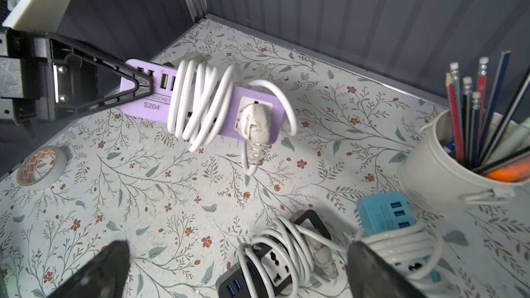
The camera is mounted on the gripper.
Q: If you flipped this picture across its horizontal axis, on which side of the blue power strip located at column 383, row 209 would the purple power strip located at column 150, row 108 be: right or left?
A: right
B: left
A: B
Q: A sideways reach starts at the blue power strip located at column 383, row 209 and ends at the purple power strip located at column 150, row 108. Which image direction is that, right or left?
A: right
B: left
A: B
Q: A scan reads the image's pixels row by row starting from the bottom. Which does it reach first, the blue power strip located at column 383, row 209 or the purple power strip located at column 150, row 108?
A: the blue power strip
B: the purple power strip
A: A
